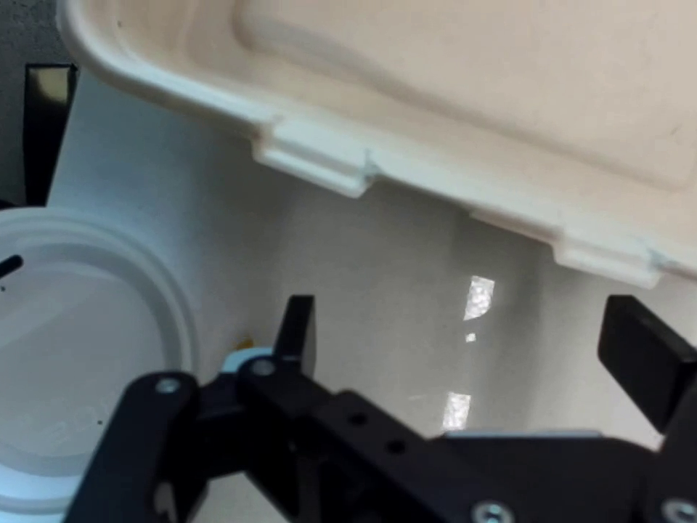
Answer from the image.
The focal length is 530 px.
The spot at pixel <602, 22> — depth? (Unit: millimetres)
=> Around 194 millimeters.
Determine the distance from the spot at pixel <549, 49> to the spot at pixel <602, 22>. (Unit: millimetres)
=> Roughly 23 millimeters in a straight line.
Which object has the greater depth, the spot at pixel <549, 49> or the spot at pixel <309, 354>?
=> That's the spot at pixel <549, 49>.
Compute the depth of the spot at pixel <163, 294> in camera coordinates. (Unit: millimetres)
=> Roughly 166 millimeters.
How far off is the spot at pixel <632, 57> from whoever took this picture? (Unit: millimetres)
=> Close to 195 millimeters.
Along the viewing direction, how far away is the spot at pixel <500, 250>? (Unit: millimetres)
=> Estimated at 188 millimeters.
